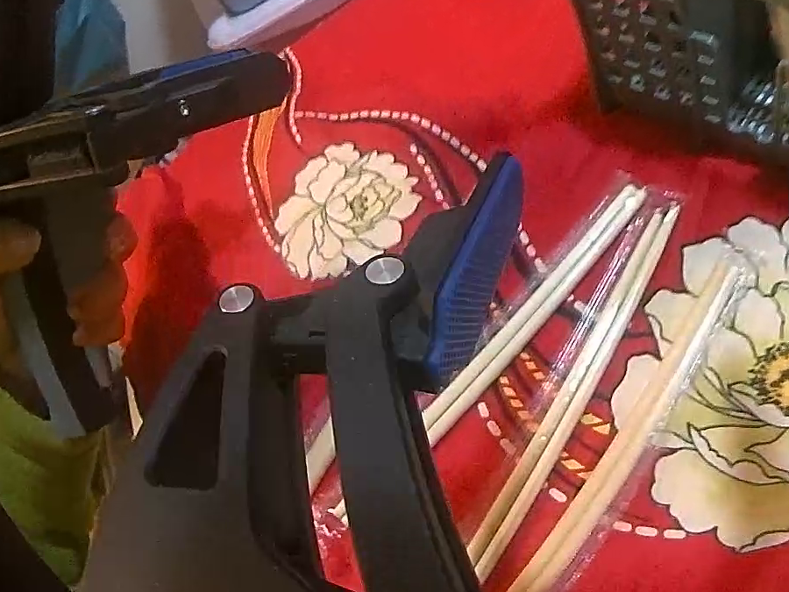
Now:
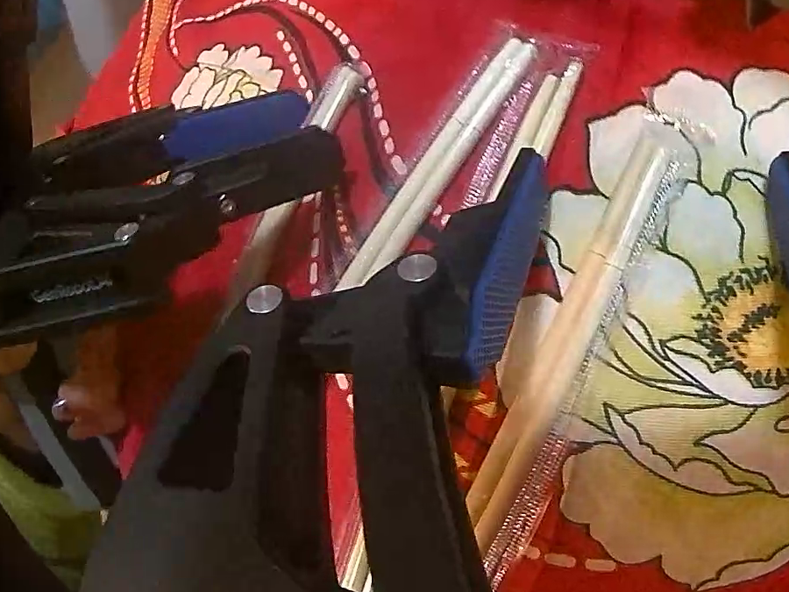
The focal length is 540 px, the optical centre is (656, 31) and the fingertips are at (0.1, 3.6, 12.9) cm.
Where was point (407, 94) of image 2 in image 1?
[542, 215]
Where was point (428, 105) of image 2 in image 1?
[561, 226]
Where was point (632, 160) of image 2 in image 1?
[713, 273]
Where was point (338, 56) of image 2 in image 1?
[476, 178]
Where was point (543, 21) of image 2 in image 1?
[650, 173]
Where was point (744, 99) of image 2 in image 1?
[788, 238]
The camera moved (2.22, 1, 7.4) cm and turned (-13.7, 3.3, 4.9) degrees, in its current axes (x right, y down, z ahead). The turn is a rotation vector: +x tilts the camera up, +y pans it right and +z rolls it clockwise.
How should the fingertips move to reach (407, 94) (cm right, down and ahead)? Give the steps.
Match in image 1: (542, 215)
Lens distortion: too large to triangulate
Estimated depth: about 16.1 cm
Right of the camera: about -8.1 cm
Down from the camera: about 2.0 cm
Offset = (right, down, depth) - fingertips = (-8.1, 2.0, 16.1) - (0.1, 3.6, 12.9) = (-8.2, -1.6, 3.2) cm
Would closing now pinch that exact spot? no
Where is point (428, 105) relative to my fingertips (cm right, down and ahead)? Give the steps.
Match in image 1: (561, 226)
Lens distortion: too large to triangulate
Estimated depth: about 15.6 cm
Right of the camera: about -7.1 cm
Down from the camera: about 2.3 cm
Offset = (right, down, depth) - fingertips = (-7.1, 2.3, 15.6) - (0.1, 3.6, 12.9) = (-7.2, -1.3, 2.7) cm
Would closing now pinch that exact spot? no
